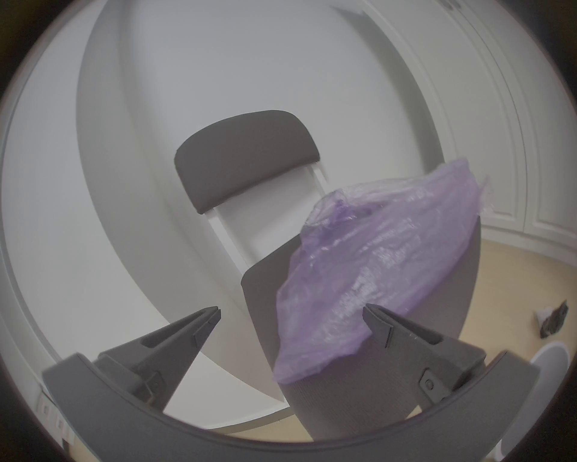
Query: So how far away from us is point (x=290, y=170) in this picture?
[a] 78.7 cm
[b] 40.9 cm
Result: b
Query: Which one is more in the foreground, point (x=326, y=225) or point (x=256, y=155)?
[a] point (x=256, y=155)
[b] point (x=326, y=225)
Result: b
Query: If I'm looking through this camera, how far away is point (x=286, y=232)?
[a] 16.2 cm
[b] 90.9 cm
[c] 51.2 cm
[d] 28.8 cm
Result: c
Query: What's the camera's distance to point (x=290, y=235)?
[a] 19.5 cm
[b] 31.9 cm
[c] 85.0 cm
[d] 52.0 cm
Result: d
Query: Is point (x=317, y=167) farther from the camera than point (x=204, y=204)?
[a] No
[b] Yes
Result: b
Query: Checking: how far is point (x=256, y=155) from point (x=290, y=235)?
[a] 102.4 cm
[b] 198.5 cm
[c] 27.2 cm
[d] 52.8 cm
Result: c
